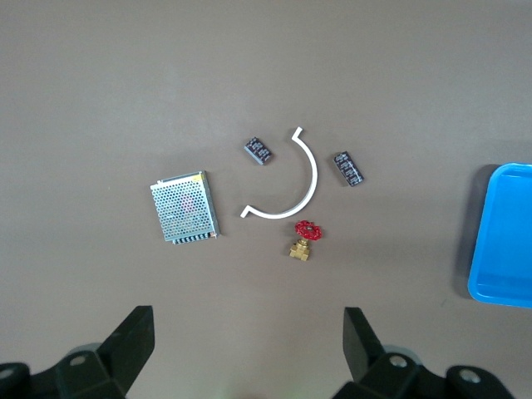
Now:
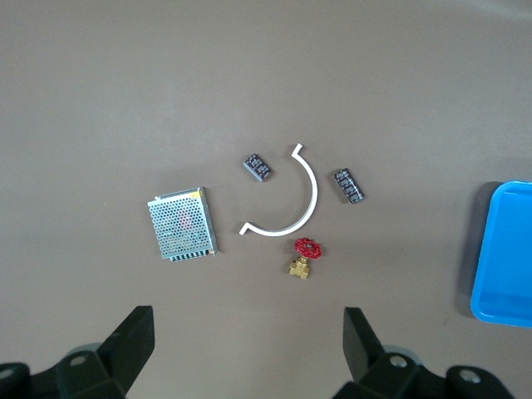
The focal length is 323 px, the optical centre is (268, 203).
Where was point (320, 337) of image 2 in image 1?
[320, 319]
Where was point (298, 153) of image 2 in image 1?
[298, 136]
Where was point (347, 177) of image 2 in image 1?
[346, 160]
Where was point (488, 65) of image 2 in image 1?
[487, 47]
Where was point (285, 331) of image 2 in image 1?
[286, 312]
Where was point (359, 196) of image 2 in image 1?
[358, 179]
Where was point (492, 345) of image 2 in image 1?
[489, 325]
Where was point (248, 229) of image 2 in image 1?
[249, 212]
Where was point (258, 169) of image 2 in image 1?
[258, 153]
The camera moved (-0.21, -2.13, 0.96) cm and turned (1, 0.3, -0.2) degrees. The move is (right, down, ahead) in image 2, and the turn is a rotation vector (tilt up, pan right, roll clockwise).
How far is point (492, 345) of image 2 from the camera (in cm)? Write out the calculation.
In image 1: (489, 325)
Lens distortion: small
With the camera's turn undone = (489, 325) rotated by (-1, -0.3, 0.2) degrees = (488, 332)
Disparity in y = 332 - 345 = -13 px
Pixels from centre = 332 - 203 = 129 px
Depth = (focal length × move down - pixels from centre × move ahead) / disparity = (323 × (-2.13) - 129 × 0.96) / (-13) = (-687.99 - 123.84) / (-13) = -811.83 / (-13) = 62.4 cm
